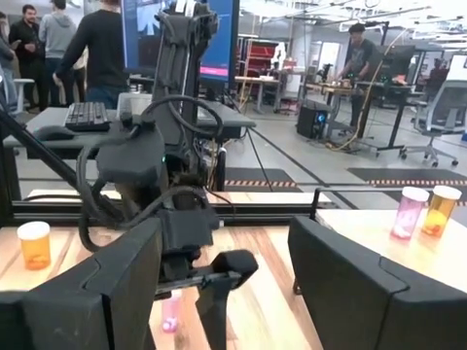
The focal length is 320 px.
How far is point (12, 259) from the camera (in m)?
0.520
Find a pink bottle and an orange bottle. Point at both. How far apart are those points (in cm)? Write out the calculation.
Pink bottle: pixel (409, 211), depth ~ 37.5 cm
Orange bottle: pixel (439, 210), depth ~ 39.8 cm
Gap in the image plane ~ 5.5 cm
Depth gap = 39.8 - 37.5 = 2.3 cm
Straight-line distance = sqrt(gap in the image plane**2 + depth gap**2) = sqrt(5.5**2 + 2.3**2) = 6.0 cm
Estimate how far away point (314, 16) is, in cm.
461.2
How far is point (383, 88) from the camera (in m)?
4.176
